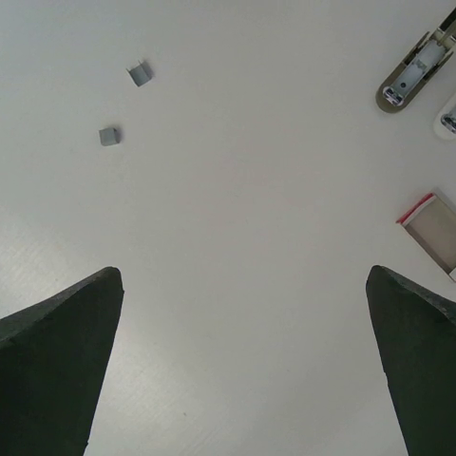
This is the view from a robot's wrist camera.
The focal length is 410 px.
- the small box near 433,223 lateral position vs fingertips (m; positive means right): +0.155
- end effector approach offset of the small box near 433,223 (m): 0.132
